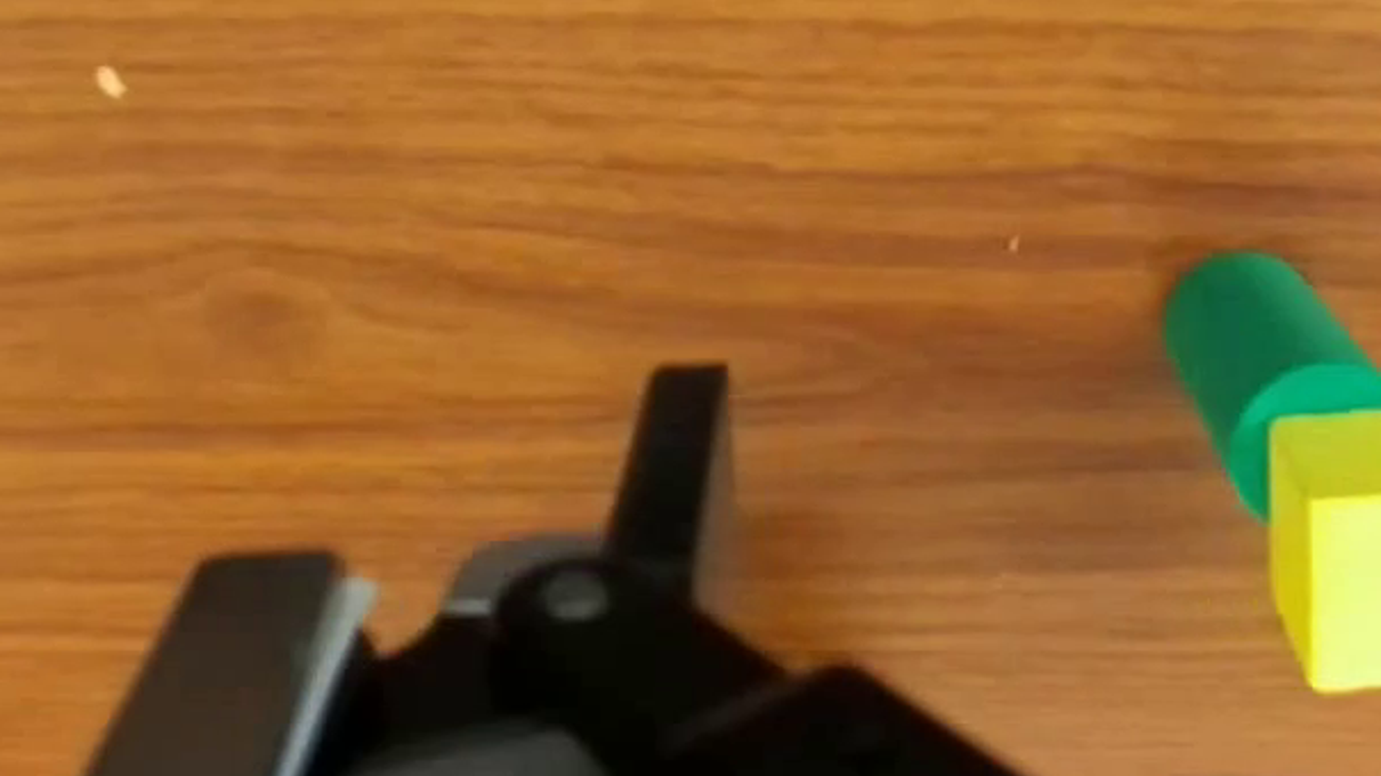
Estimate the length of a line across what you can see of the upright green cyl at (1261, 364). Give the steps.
True size ≈ 2.9 cm
Endpoints: (1200, 413), (1330, 310)
Size in the image = sqrt((1330 - 1200)^2 + (413 - 310)^2) = 166 px
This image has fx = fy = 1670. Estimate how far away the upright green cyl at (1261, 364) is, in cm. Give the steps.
Distance = focal length * true size / size in the image = 1670 * 2.9 / 166 = 29.2 cm
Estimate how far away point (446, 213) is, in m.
0.314
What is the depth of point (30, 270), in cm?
31.2
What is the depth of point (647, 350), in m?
0.321
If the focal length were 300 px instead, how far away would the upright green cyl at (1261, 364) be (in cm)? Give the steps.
Distance = focal length * true size / size in the image = 300 * 2.9 / 166 = 5.2 cm
